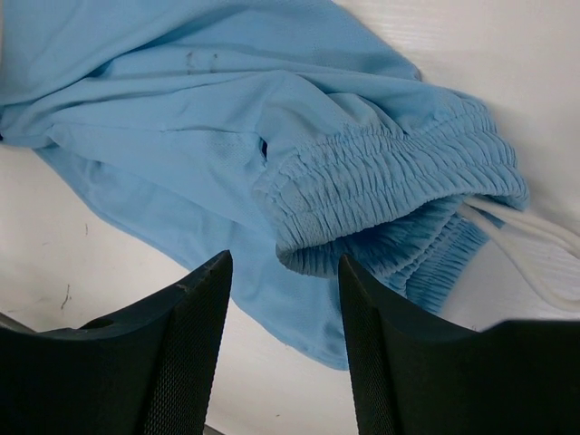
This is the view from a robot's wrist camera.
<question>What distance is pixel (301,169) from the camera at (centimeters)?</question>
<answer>17 cm</answer>
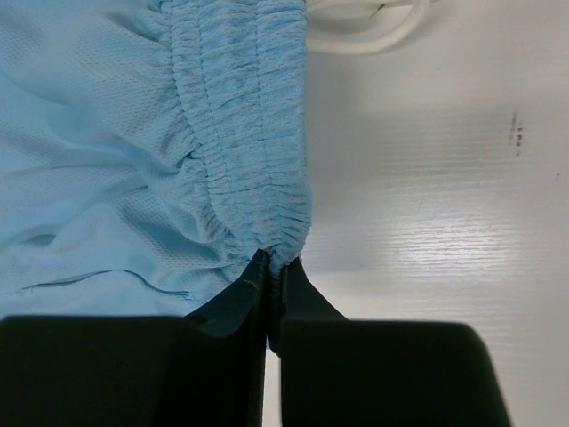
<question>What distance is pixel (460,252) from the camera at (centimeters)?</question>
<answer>19 cm</answer>
